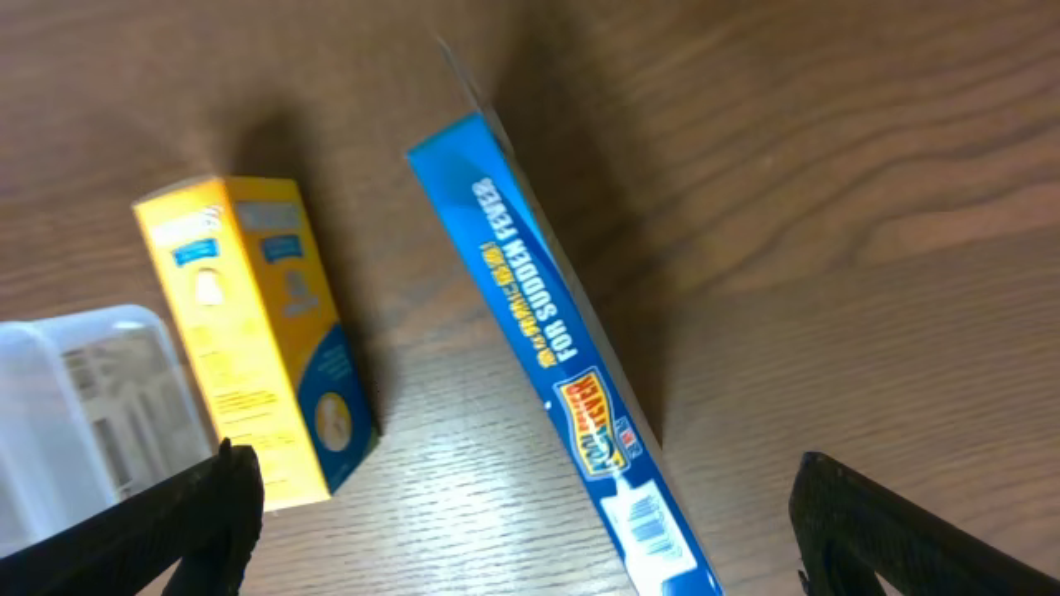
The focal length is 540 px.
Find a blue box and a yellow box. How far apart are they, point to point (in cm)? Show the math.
Blue box: pixel (484, 204), depth ~ 15.8 cm
Yellow box: pixel (222, 224), depth ~ 21.4 cm
Difference in the image plane ~ 10.9 cm
Depth difference = 21.4 - 15.8 = 5.6 cm
Straight-line distance = sqrt(difference in the image plane**2 + depth difference**2) = sqrt(10.9**2 + 5.6**2) = 12.3 cm
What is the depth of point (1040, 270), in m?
0.242
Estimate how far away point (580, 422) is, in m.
0.164
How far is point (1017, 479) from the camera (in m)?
0.259
